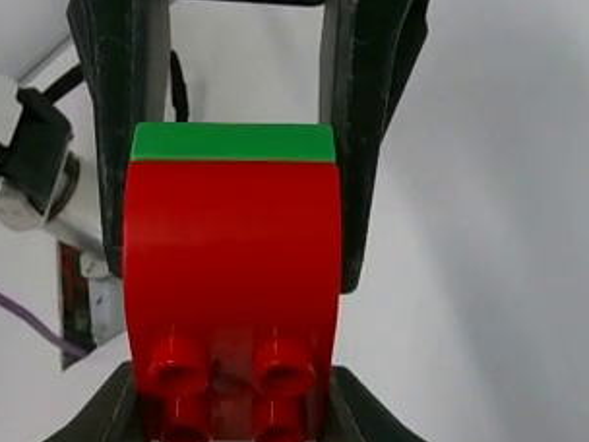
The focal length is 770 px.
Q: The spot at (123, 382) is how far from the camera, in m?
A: approximately 0.128 m
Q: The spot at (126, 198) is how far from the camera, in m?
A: approximately 0.109 m
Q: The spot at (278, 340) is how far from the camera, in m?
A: approximately 0.113 m
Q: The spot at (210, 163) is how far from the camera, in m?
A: approximately 0.112 m
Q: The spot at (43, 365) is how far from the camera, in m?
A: approximately 0.629 m
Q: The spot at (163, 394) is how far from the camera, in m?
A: approximately 0.115 m
